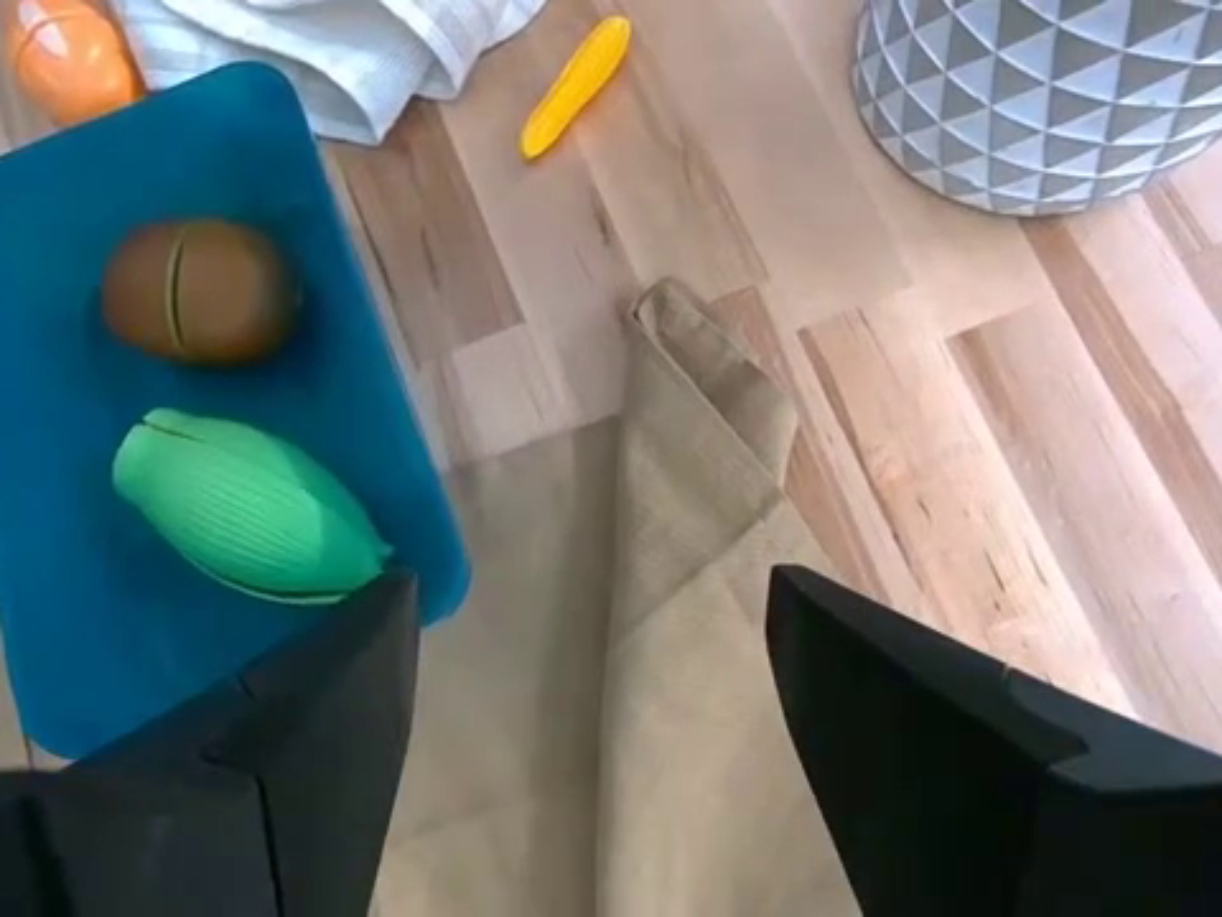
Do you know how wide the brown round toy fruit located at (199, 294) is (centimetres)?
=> 6.0 cm
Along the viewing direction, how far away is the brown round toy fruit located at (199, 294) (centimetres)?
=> Estimated at 26.0 cm.
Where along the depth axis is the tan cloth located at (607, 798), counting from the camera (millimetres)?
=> Roughly 254 mm.
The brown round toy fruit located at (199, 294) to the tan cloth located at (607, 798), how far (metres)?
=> approx 0.203 m
